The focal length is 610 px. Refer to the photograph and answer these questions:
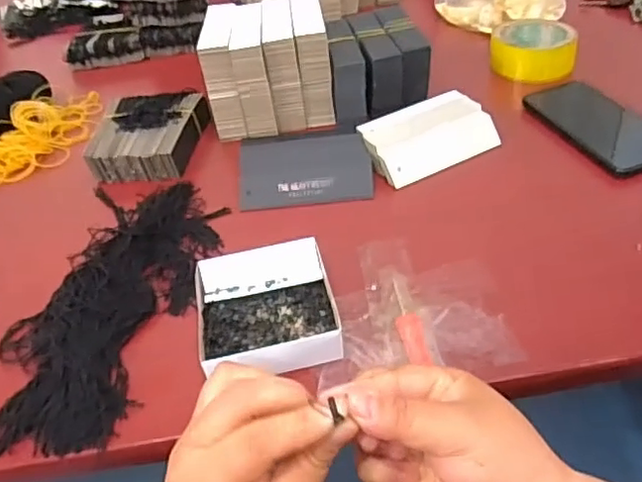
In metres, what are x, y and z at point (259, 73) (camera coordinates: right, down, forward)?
(-0.064, -0.174, 0.634)

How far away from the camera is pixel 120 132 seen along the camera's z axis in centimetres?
65.7

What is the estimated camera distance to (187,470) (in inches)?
11.18

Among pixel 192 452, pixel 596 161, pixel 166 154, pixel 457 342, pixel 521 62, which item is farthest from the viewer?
pixel 521 62

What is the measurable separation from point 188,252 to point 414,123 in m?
0.258

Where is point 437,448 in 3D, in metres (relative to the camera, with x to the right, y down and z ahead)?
(0.053, 0.094, 0.280)

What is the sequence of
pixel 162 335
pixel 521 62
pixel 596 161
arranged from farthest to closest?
pixel 521 62
pixel 596 161
pixel 162 335

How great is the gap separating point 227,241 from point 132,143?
178mm

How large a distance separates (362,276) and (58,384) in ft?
0.763

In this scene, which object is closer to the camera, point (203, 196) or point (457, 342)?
point (457, 342)

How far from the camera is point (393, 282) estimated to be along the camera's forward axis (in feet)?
1.577

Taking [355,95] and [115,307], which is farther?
[355,95]

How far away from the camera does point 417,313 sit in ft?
1.490

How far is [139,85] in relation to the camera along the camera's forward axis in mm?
875

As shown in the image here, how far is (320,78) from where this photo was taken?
2.134ft

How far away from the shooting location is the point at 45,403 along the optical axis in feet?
1.397

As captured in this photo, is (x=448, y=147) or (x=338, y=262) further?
(x=448, y=147)

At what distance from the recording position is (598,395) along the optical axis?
3.856 ft

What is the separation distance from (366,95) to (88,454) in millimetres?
432

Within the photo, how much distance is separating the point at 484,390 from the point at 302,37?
43.7 centimetres

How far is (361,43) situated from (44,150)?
378mm

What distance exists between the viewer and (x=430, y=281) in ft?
1.556

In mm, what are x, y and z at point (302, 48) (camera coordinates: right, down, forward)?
(-19, -200, 631)
